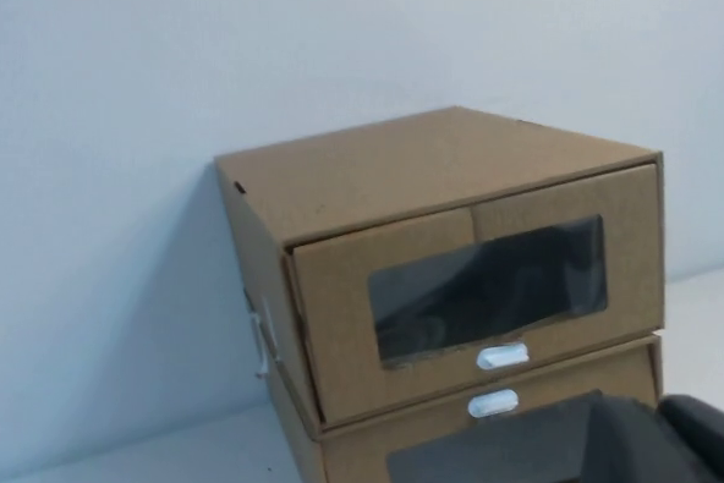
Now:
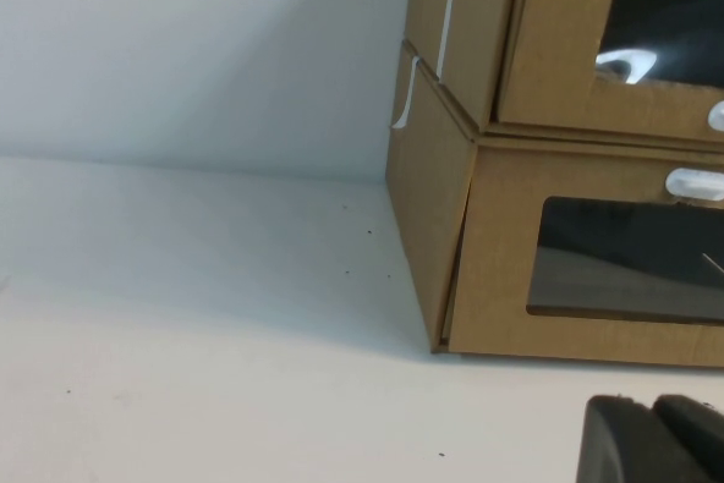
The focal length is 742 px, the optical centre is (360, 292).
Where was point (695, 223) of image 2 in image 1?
[504, 426]
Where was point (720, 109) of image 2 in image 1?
[483, 356]
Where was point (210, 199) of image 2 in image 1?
out of view
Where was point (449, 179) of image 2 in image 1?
[309, 455]
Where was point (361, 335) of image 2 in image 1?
out of view
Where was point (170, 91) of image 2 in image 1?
[58, 399]
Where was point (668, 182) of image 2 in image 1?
[470, 411]
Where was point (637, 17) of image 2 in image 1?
[398, 319]
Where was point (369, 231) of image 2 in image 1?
[268, 469]
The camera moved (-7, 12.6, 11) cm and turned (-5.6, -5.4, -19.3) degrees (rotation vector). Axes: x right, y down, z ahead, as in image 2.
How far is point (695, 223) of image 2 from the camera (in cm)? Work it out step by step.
Match in image 1: (504, 426)
Lens distortion: small
With the camera's turn undone = (504, 426) rotated by (5.6, 5.4, 19.3) degrees = (533, 407)
Shift in y = 407 - 223 = 184 px
Pixels from centre = 407 - 292 = 115 px
Depth = (focal length * move down - pixels from centre * move ahead) / shift = (742 * 12.6 - 115 * 11) / 184 = (9349.2 - 1265) / 184 = 8084.2 / 184 = 43.9 cm
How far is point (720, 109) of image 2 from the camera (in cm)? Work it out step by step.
Match in image 1: (483, 356)
Lens distortion: small
With the camera's turn undone = (483, 356) rotated by (5.6, 5.4, 19.3) degrees = (537, 334)
Shift in y = 334 - 109 = 225 px
Pixels from centre = 334 - 292 = 42 px
Depth = (focal length * move down - pixels from centre * move ahead) / shift = (742 * 12.6 - 42 * 11) / 225 = (9349.2 - 462) / 225 = 8887.2 / 225 = 39.5 cm
